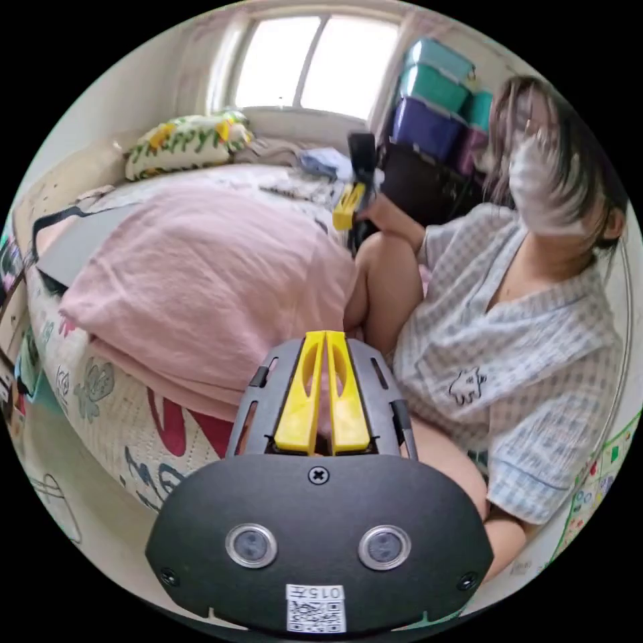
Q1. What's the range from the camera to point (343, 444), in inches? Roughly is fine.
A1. 2 inches.

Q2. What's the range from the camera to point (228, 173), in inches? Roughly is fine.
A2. 30 inches.

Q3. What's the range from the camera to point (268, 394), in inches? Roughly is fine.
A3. 3 inches.

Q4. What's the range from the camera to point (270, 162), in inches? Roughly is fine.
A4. 42 inches.

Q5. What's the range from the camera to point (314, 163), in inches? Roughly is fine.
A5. 28 inches.

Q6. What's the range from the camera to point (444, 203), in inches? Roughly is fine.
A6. 35 inches.

